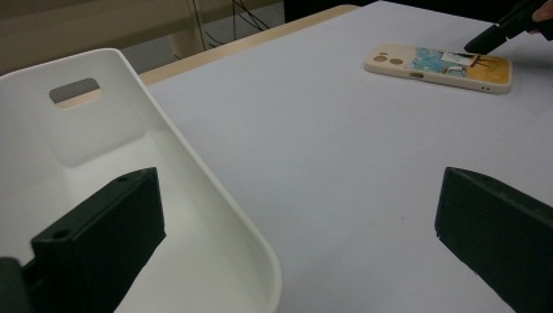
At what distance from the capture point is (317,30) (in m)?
0.513

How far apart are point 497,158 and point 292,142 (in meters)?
0.189

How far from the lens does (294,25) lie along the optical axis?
598 millimetres

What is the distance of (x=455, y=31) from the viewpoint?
1.514 ft

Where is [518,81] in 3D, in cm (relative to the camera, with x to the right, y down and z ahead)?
(29.9, -9.3, 34.6)

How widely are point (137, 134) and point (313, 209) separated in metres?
0.207

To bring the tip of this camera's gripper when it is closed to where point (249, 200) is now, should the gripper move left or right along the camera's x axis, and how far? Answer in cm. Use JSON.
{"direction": "left", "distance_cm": 3.2}

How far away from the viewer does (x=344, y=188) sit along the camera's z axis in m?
0.243

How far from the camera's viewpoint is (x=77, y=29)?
4.358 feet

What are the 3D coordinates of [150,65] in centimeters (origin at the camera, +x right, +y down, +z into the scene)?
(-92.2, -67.0, 207.2)

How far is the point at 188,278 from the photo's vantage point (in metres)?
0.194

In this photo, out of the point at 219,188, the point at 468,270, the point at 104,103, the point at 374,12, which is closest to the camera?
the point at 219,188

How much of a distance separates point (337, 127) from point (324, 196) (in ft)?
0.315

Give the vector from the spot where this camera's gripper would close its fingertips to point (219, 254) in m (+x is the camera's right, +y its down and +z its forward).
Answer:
(-0.050, 0.064, 0.091)

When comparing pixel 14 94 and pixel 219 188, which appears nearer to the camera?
pixel 219 188

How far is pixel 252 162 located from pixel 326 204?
8.3 cm

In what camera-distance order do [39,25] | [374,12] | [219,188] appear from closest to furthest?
[219,188]
[374,12]
[39,25]

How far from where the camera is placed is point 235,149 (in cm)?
28.8

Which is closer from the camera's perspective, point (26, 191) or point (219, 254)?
point (219, 254)

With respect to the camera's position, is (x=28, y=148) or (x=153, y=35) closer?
(x=28, y=148)

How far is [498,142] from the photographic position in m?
0.271

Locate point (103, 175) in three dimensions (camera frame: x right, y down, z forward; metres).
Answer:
(-0.166, 0.018, 0.271)

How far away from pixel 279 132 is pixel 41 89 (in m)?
0.224

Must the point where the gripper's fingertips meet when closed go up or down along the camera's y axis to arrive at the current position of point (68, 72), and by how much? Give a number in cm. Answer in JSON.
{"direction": "up", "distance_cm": 8.5}

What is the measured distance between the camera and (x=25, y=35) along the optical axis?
1.231 meters

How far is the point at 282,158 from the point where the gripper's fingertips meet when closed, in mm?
161

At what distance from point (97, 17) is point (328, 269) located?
164.0 centimetres
